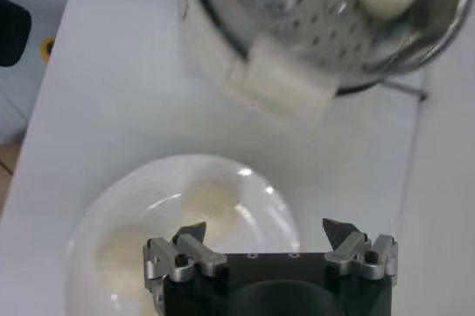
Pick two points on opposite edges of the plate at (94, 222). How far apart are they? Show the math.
Real size ≈ 27.1 cm
Opposite edges: (66, 278), (271, 185)
Size in the image = √((271 − 66)² + (278 − 185)²) = 225 px
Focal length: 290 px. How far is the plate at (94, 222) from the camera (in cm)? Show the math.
Distance = focal length × real size ÷ size in the image = 290 × 27.1 ÷ 225 = 34.9 cm
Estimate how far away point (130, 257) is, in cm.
36.9
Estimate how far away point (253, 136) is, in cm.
43.1
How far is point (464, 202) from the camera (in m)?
0.422
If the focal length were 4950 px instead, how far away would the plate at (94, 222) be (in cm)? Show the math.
Distance = focal length × real size ÷ size in the image = 4950 × 27.1 ÷ 225 = 596.2 cm
